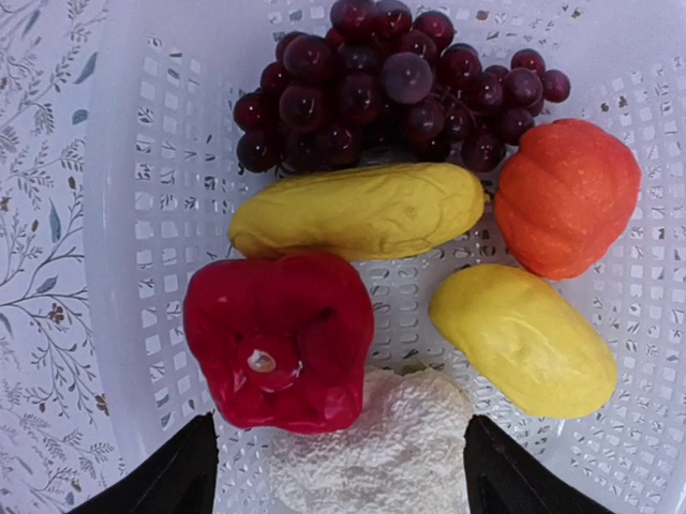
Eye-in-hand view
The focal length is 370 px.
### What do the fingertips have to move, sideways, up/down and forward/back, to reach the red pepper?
20 mm left, 14 mm up and 32 mm forward in the gripper frame.

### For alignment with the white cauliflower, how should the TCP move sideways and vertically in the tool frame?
That's 24 mm right and 50 mm down.

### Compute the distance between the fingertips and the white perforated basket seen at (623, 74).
That's about 224 mm.

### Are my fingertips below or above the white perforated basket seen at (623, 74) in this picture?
In the picture, the fingertips are below the white perforated basket seen at (623, 74).

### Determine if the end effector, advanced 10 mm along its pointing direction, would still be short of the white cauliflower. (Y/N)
Y.

